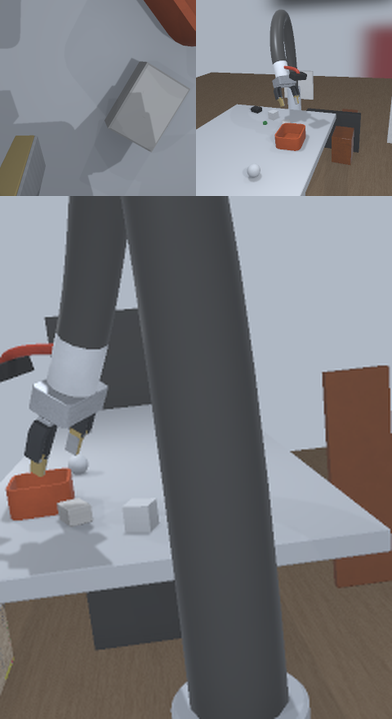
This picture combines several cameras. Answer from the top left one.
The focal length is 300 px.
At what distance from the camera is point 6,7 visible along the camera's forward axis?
203 mm

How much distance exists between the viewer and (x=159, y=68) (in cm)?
21.7

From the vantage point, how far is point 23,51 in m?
0.208

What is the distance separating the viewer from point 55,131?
0.218 meters

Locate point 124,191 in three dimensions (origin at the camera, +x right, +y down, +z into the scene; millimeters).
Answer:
(21, 72, 228)

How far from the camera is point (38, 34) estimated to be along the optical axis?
20.7cm

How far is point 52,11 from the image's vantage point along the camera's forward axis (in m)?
0.206

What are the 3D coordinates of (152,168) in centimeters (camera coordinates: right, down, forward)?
(4.2, 5.4, 22.7)

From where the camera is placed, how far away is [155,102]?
19.2 centimetres

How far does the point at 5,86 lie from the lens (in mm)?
211

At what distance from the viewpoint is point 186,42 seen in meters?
0.200

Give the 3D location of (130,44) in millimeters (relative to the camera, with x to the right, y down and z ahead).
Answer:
(24, -39, 213)
